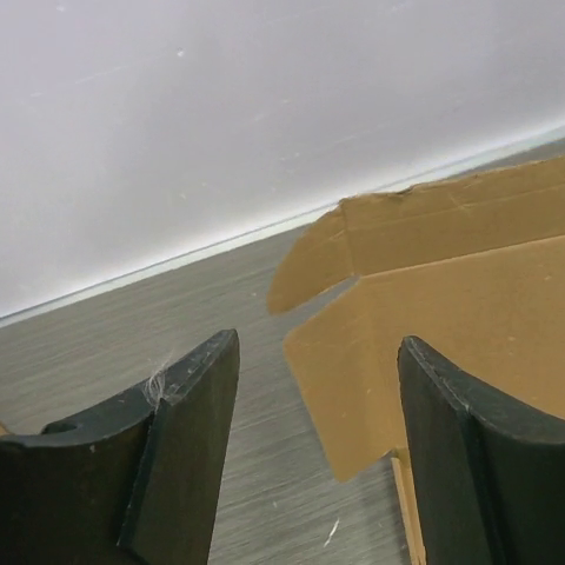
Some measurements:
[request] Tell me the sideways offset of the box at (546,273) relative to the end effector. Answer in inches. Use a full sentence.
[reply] Measured sideways from the fingers, the position of the box at (546,273) is 5.1 inches right.
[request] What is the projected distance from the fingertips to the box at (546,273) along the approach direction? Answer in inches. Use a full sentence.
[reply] Along the tool axis, the box at (546,273) sits beyond the tool tip by 3.5 inches.
